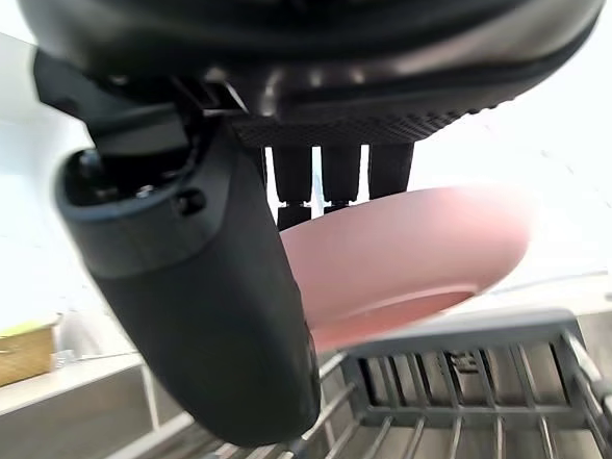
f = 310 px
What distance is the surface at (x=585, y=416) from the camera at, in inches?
7.9 inches

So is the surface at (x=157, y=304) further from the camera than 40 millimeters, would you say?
Yes

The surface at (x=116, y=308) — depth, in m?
0.057 meters

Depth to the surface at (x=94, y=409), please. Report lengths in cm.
52.8 centimeters

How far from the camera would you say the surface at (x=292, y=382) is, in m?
0.070 meters

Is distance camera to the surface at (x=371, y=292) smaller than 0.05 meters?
No

